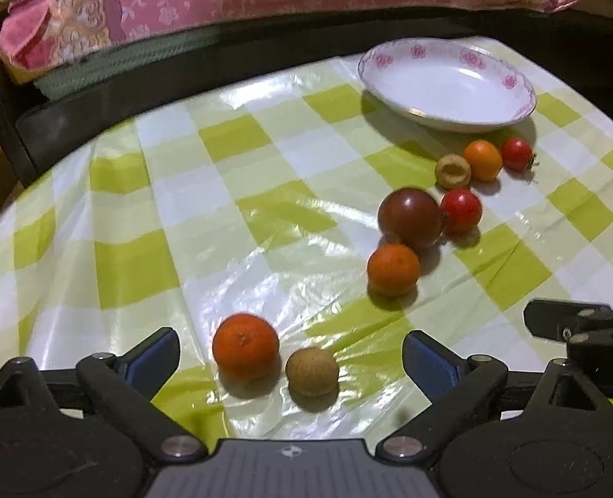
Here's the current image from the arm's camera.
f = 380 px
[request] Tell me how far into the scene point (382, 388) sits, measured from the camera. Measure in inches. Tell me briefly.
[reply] Around 7.2 inches.
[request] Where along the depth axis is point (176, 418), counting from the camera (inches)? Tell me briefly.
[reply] It's 6.9 inches away.
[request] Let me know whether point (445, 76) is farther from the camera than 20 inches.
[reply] No
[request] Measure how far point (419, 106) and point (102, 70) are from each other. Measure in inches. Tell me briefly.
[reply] About 13.4 inches apart.
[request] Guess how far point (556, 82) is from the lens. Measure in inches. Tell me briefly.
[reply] That's 14.6 inches.
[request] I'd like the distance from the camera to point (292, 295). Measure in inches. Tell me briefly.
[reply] That's 8.8 inches.
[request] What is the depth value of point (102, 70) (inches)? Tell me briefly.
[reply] I'd estimate 13.4 inches.
